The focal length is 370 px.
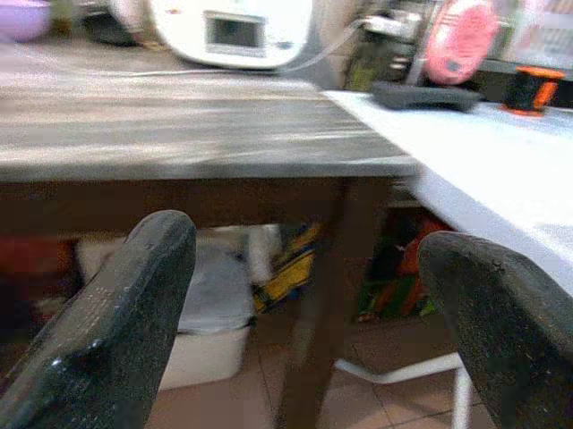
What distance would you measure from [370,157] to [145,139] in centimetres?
22.7

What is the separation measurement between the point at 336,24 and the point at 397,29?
10.19 inches

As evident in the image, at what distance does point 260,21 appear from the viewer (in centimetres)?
66.2

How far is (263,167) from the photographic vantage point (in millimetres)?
339

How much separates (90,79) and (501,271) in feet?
1.900

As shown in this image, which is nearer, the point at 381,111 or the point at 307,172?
the point at 307,172

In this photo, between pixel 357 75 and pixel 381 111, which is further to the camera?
pixel 357 75

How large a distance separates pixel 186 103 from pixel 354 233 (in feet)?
0.893

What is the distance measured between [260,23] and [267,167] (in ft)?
1.464

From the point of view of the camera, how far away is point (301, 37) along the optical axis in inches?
26.67

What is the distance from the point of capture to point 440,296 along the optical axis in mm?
94

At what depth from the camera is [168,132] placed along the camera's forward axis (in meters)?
0.371

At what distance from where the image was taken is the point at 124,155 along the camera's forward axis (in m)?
0.317

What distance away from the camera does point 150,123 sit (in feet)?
1.270

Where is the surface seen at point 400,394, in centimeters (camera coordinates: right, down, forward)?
(29.3, 47.1, 94.2)

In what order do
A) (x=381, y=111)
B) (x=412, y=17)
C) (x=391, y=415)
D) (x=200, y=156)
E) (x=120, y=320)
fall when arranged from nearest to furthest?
(x=120, y=320)
(x=200, y=156)
(x=381, y=111)
(x=412, y=17)
(x=391, y=415)

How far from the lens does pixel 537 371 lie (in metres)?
0.063

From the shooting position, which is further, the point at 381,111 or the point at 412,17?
the point at 412,17

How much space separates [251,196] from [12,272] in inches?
32.49

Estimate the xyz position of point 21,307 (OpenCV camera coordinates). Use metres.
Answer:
(-0.689, 0.238, 0.929)

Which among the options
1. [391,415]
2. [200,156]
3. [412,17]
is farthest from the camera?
[391,415]

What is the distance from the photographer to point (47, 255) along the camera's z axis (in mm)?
867

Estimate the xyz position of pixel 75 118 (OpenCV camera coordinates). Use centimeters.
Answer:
(-22.2, -10.1, 37.5)
